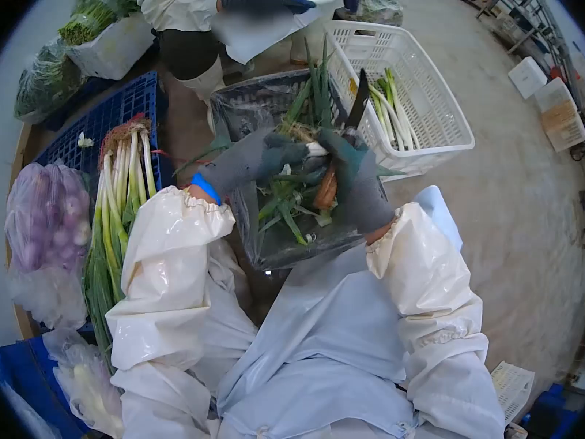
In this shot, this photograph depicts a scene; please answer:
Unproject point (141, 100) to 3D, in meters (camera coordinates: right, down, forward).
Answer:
(-0.607, -0.476, 0.652)

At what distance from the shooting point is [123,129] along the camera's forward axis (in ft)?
1.82

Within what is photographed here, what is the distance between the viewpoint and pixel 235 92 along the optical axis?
0.53 meters

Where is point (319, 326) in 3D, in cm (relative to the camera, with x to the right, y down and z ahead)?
(4.8, 19.2, 36.8)

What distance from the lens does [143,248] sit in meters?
0.20

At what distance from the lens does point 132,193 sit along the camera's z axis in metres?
0.56

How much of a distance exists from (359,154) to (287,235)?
1.240ft

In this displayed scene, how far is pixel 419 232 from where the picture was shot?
251 millimetres

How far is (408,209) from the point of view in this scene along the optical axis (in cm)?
25.6

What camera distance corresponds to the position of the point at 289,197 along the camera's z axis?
2.254ft

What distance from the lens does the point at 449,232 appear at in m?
0.31

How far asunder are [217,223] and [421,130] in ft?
3.01

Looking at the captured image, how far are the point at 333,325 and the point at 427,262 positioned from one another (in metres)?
0.20

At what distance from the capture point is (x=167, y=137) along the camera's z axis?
81.4cm

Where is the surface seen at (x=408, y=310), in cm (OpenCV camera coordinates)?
(16.0, 12.5, 26.1)

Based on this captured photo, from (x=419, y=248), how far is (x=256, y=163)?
0.23 meters
